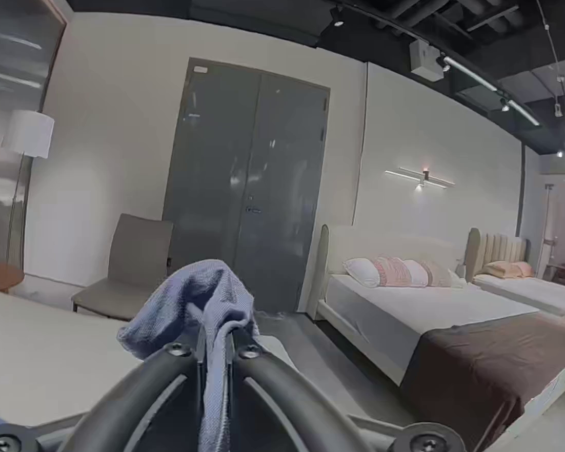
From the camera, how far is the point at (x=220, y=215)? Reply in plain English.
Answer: The point at (x=220, y=215) appears at a camera distance of 2.61 meters.
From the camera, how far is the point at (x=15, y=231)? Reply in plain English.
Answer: The point at (x=15, y=231) appears at a camera distance of 1.80 meters.
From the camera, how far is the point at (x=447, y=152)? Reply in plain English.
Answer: The point at (x=447, y=152) appears at a camera distance of 3.40 meters.
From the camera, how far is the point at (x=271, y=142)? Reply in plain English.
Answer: The point at (x=271, y=142) appears at a camera distance of 2.69 meters.
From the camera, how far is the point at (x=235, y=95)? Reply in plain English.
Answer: The point at (x=235, y=95) appears at a camera distance of 2.52 meters.
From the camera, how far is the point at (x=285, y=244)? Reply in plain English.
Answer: The point at (x=285, y=244) appears at a camera distance of 2.85 meters.
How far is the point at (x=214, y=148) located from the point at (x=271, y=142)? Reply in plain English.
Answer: As the crow flies, the point at (x=214, y=148) to the point at (x=271, y=142) is 0.56 meters.
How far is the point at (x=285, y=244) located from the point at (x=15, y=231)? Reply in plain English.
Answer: The estimated distance from the point at (x=15, y=231) to the point at (x=285, y=244) is 2.57 meters.
